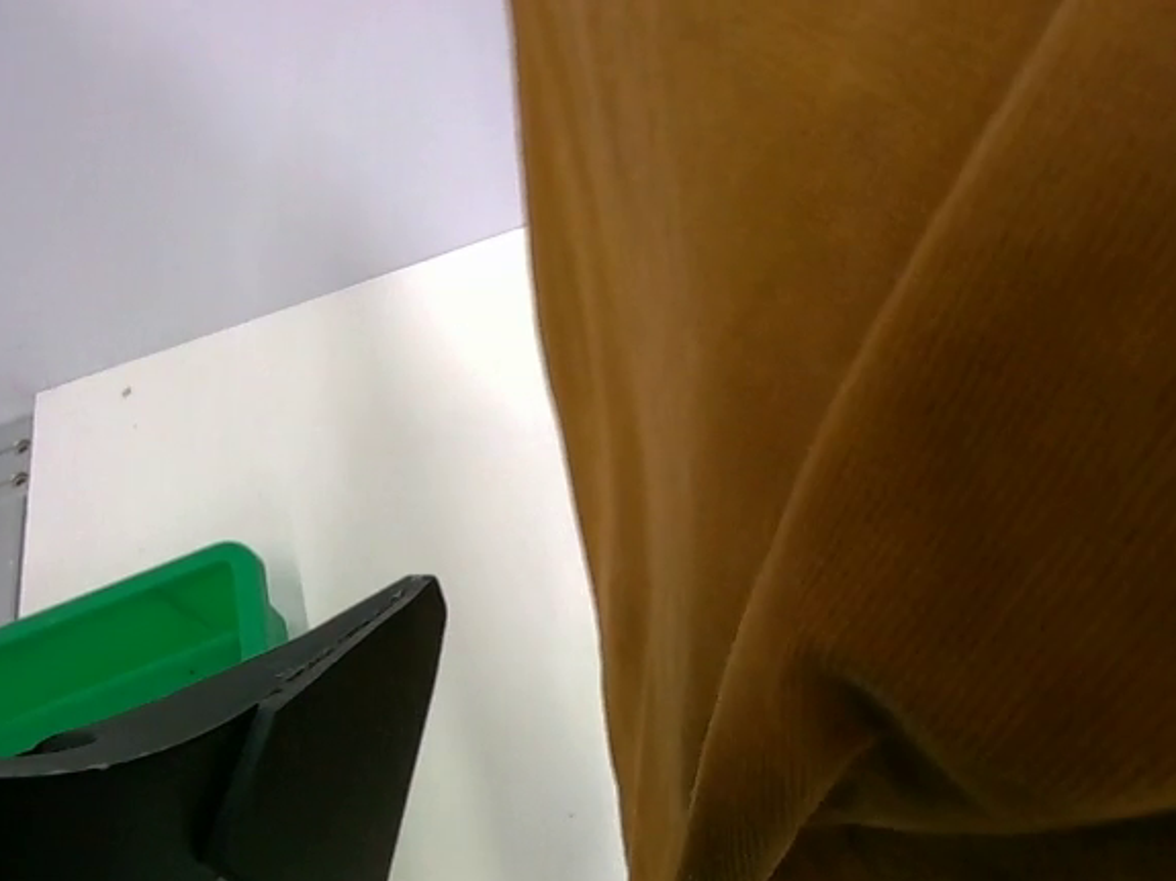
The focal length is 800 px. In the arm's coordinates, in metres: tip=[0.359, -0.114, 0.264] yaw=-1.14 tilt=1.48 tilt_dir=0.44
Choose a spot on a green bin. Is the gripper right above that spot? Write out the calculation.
Green bin: pixel (115, 648)
Going straight down, the gripper lands at: (715, 853)
Error right in the image ≈ -0.298 m
Error up in the image ≈ 0.093 m
Image right, in the arm's axes = (cos(yaw), sin(yaw)) = (cos(-1.14), sin(-1.14)) = (0.418, -0.909)
Image up, in the arm's axes = (-sin(yaw), cos(yaw)) = (0.909, 0.418)
Move = error right * image right + error up * image up = -0.298 * (0.418, -0.909) + 0.093 * (0.909, 0.418) = (-0.040, 0.310) m
New position = tip + move = (0.359, -0.114) + (-0.040, 0.310) = (0.319, 0.196) m
Length of the move = sqrt((-0.040)^2 + 0.310^2) = 0.313 m
Lined up (within 0.02 m)? 0.313 >= 0.02, so no
